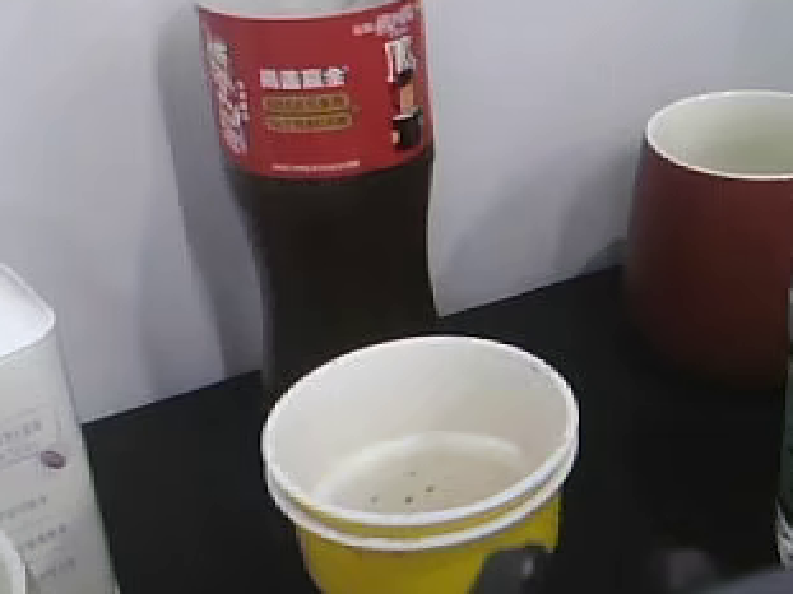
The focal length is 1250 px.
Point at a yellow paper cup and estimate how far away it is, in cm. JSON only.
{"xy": [421, 452], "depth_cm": 30.6}
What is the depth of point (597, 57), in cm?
45.2
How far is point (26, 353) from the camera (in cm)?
29.7
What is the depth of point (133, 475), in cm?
38.7
